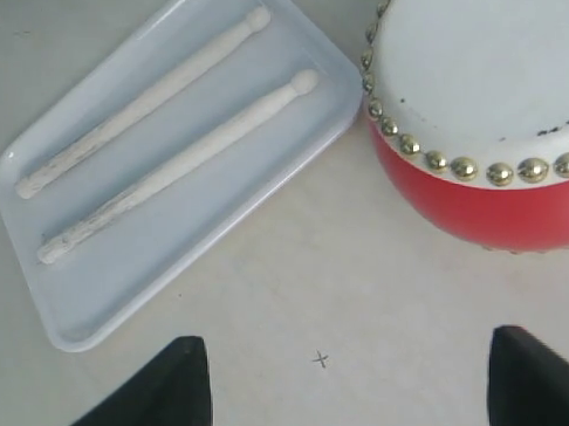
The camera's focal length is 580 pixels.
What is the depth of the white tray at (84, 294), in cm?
40.0
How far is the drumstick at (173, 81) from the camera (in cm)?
42.9
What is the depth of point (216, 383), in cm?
32.8
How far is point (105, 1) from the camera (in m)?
0.477
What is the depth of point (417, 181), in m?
0.234
